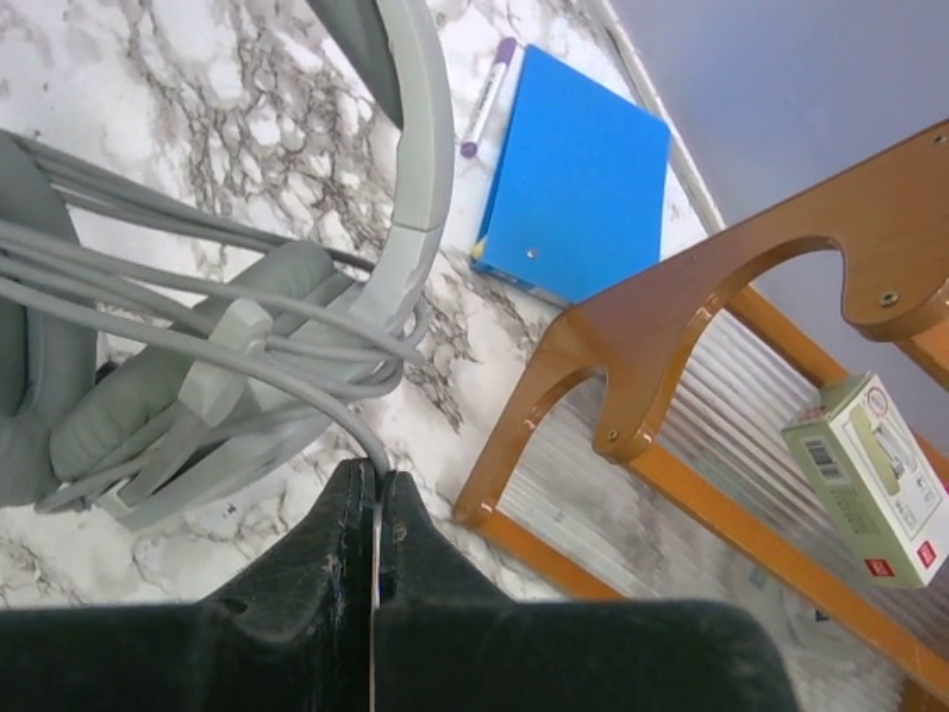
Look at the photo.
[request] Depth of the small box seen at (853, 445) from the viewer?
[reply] 14.4 in
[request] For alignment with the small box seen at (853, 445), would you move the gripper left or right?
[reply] right
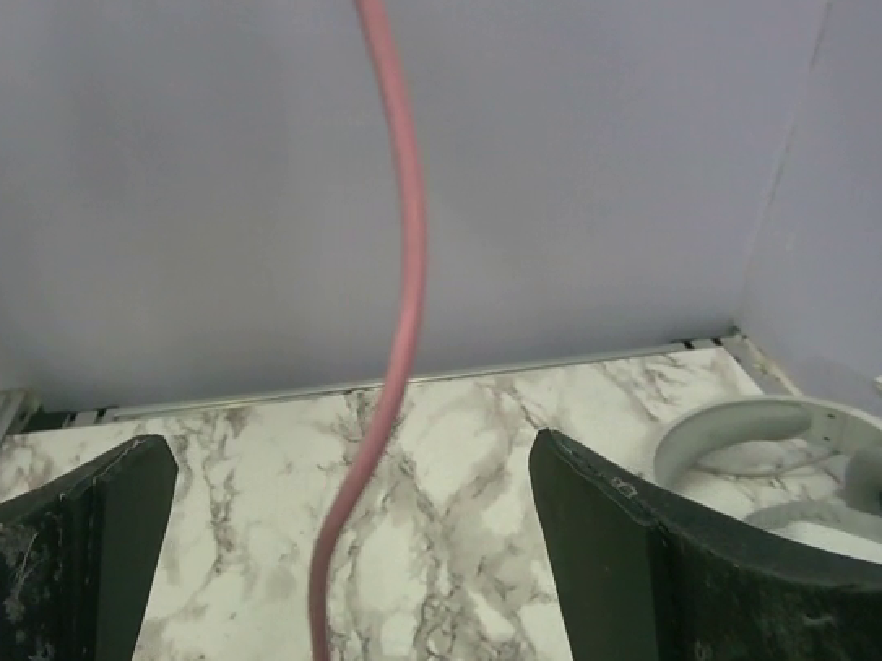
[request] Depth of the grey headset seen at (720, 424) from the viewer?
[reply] 19.2 in
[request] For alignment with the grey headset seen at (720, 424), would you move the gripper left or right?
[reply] right
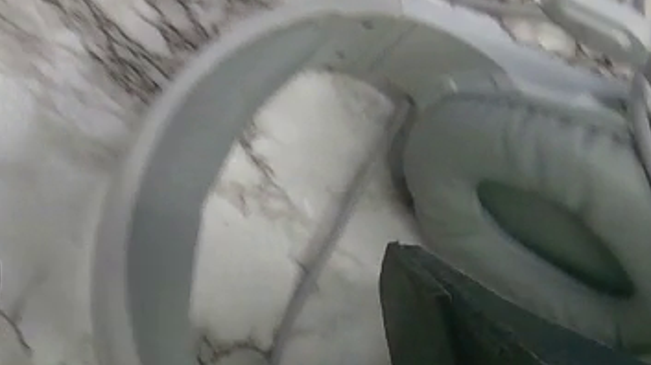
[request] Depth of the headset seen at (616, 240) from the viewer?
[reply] 8.1 in
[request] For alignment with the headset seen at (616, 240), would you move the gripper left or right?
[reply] right
